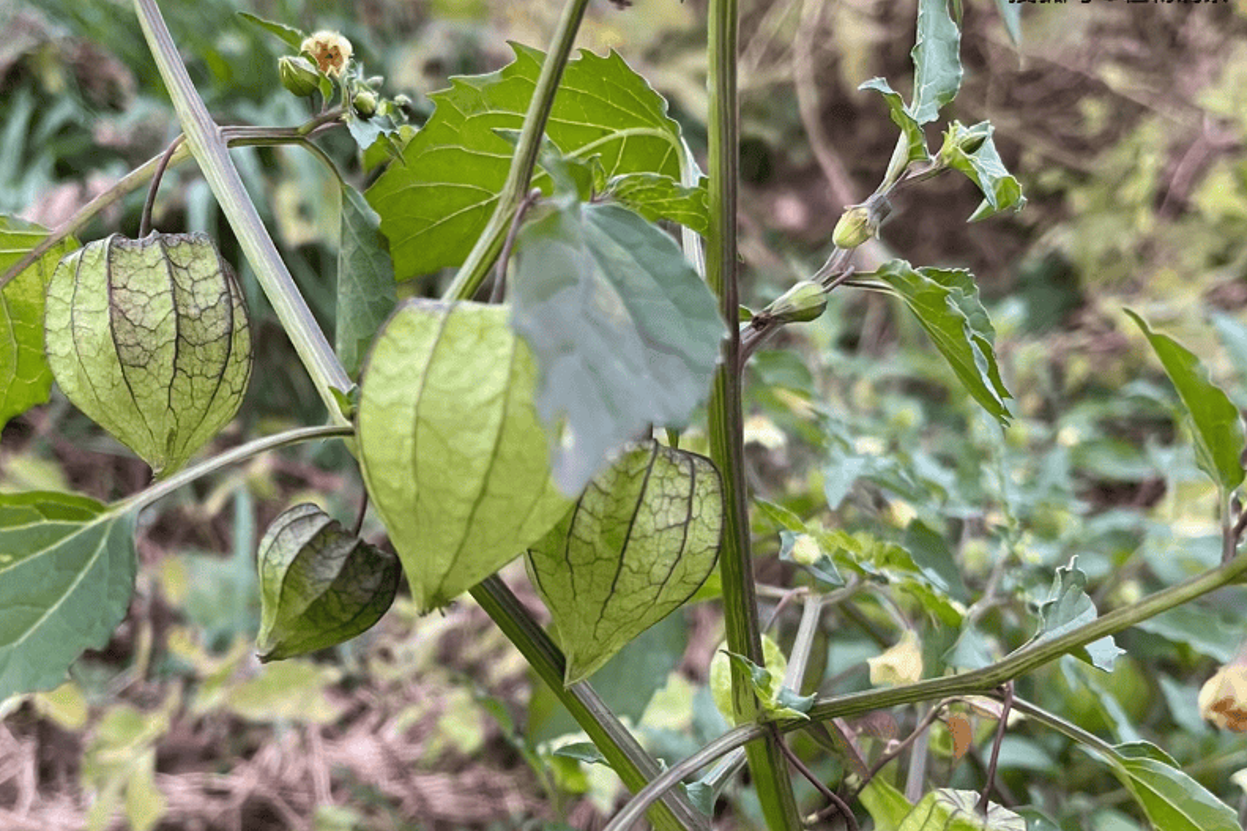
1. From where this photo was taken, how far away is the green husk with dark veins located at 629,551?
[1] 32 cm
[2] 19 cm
[2] 19 cm
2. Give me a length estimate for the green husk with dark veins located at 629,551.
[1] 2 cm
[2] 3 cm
[2] 3 cm
